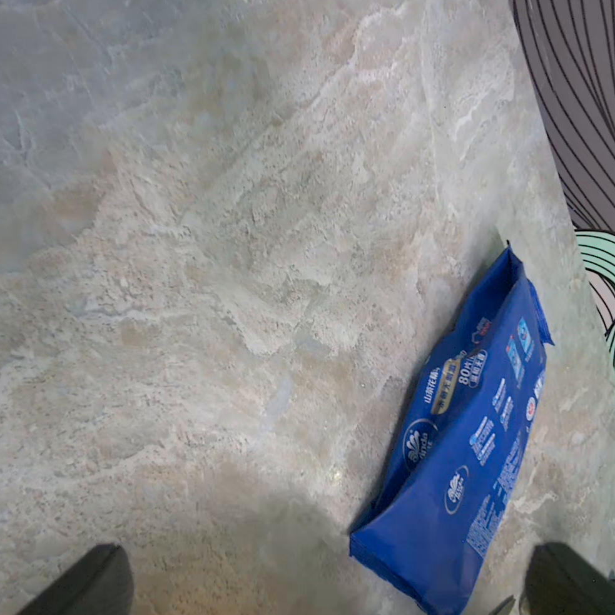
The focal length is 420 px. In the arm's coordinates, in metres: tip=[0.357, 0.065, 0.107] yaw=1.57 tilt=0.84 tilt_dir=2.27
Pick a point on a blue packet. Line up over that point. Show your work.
Blue packet: at (422, 533)
Where the gripper would land: (169, 465)
Error right in the image ≈ 0.137 m
Error up in the image ≈ -0.057 m
Image right, in the arm's axes = (cos(yaw), sin(yaw)) = (cos(1.57), sin(1.57)) = (0.001, 1.000)
Image up, in the arm's axes = (-sin(yaw), cos(yaw)) = (-1.000, 0.001)
Move = error right × image right + error up × image up = 0.137 × (0.001, 1.000) + (-0.057) × (-1.000, 0.001) = (0.057, 0.137) m
Goal = tip + move = (0.357, 0.065) + (0.057, 0.137) = (0.414, 0.202) m
Length of the move = √(0.057² + 0.137²) = 0.148 m
Lined up to begin with (within 0.02 m)? 0.148 ≥ 0.02, so no
